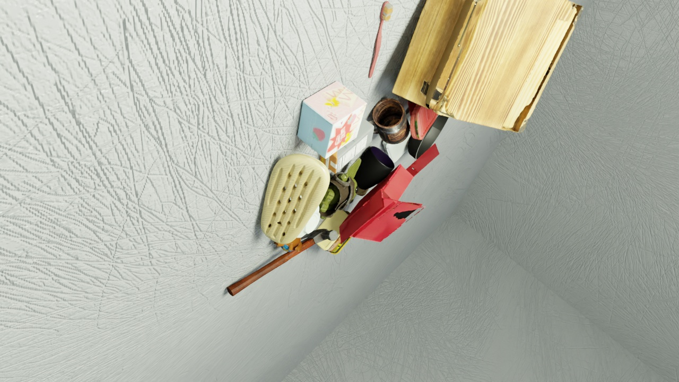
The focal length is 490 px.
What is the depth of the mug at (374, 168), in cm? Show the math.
Opposite edges: (357, 187), (388, 156)
Actual size ≈ 12.0 cm
Size in the image = sqrt((388 - 357)^2 + (187 - 156)^2) = 44 px
Distance = focal length * actual size / size in the image = 490 * 12.0 / 44 = 133.6 cm
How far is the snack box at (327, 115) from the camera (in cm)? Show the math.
Opposite edges: (351, 91), (308, 145)
Actual size ≈ 13.0 cm
Size in the image = sqrt((351 - 308)^2 + (145 - 91)^2) = 69 px
Distance = focal length * actual size / size in the image = 490 * 13.0 / 69 = 92.3 cm
